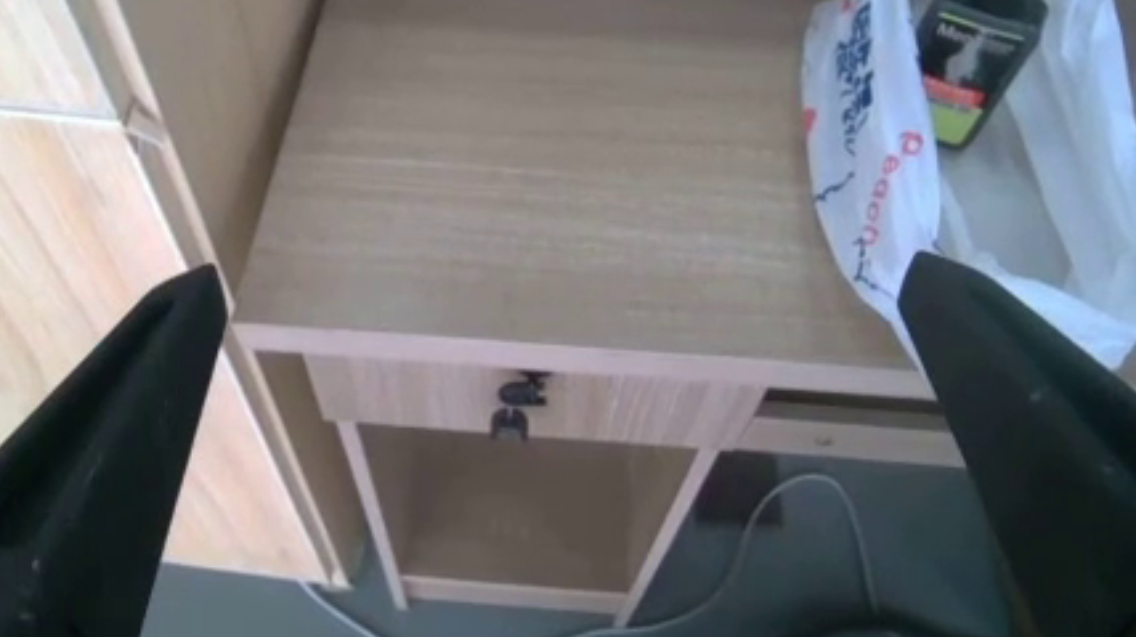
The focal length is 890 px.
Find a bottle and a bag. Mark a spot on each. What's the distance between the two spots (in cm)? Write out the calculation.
Bottle: pixel (983, 22), depth ≈ 50.1 cm
Bag: pixel (1041, 205), depth ≈ 52.6 cm
Gap in the image plane ≈ 11.3 cm
Depth gap = 52.6 - 50.1 = 2.5 cm
Total distance = sqrt(gap in the image plane^2 + depth gap^2) = sqrt(11.3^2 + 2.5^2) = 11.6 cm
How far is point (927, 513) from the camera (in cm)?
118.5
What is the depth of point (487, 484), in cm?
107.6
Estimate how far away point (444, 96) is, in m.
0.598
